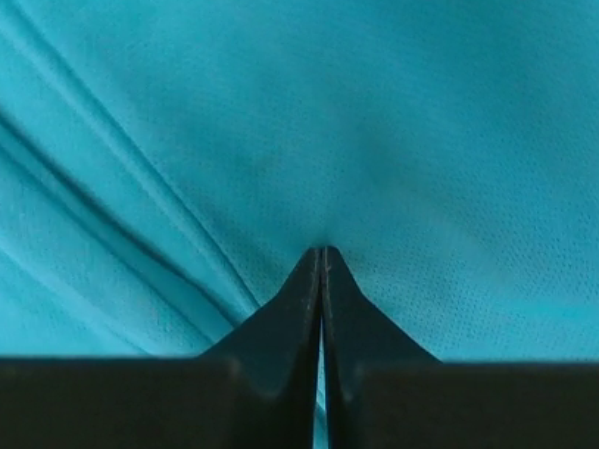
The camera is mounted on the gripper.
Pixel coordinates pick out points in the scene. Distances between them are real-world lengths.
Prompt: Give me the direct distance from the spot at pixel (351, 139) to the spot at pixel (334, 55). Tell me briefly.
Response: approx 1.9 centimetres

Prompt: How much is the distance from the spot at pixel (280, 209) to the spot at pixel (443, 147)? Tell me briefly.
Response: Close to 4.1 centimetres.

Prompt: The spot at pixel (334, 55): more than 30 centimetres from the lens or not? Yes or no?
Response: no

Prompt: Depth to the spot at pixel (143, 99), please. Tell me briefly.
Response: The spot at pixel (143, 99) sits about 12.8 centimetres away.

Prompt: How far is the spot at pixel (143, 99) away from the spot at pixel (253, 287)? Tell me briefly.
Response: Just about 5.6 centimetres.

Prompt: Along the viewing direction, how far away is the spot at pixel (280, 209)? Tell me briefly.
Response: The depth is 13.9 centimetres.

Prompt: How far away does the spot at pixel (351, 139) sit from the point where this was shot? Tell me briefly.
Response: That's 12.6 centimetres.

